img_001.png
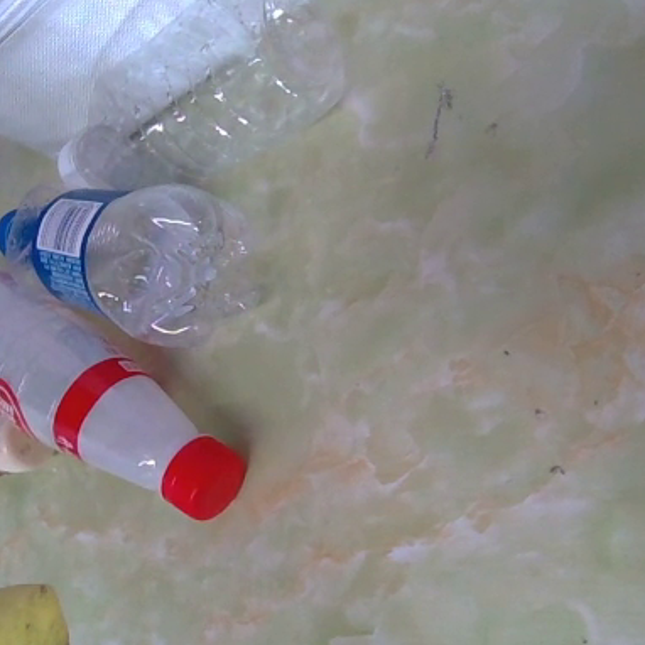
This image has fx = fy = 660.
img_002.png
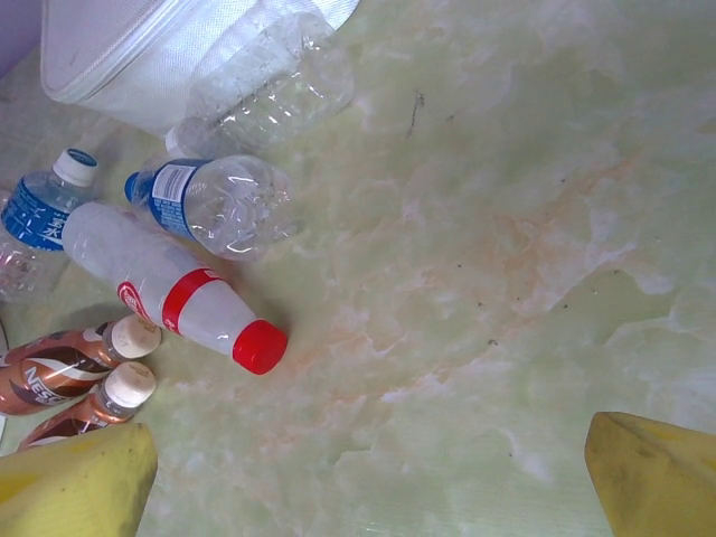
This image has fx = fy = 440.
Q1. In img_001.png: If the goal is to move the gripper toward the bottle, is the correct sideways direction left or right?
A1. left

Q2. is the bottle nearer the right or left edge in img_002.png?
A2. left

